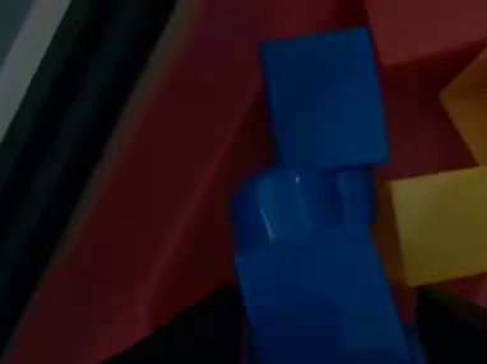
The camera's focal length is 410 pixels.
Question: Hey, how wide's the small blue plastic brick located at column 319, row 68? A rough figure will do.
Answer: Measured across, the small blue plastic brick located at column 319, row 68 comes to 0.03 metres.

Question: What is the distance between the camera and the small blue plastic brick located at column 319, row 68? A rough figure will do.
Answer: Seen from the camera, the small blue plastic brick located at column 319, row 68 lies at a depth of 0.11 metres.

